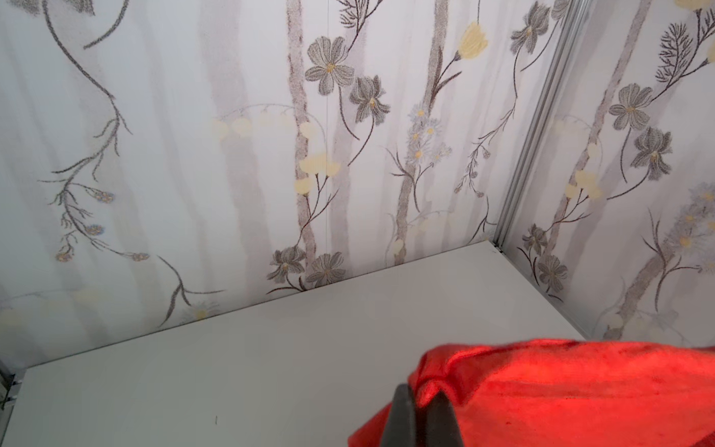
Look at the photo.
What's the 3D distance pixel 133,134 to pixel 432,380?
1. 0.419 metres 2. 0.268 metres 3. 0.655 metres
3.
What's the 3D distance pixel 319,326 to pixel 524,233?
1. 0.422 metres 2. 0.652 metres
2.
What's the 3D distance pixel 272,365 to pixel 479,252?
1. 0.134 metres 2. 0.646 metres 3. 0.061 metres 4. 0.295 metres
2.
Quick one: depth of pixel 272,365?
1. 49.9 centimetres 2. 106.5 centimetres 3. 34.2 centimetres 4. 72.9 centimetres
4.
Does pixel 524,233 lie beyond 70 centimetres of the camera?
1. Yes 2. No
1.
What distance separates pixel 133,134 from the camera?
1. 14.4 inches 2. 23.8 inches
2.
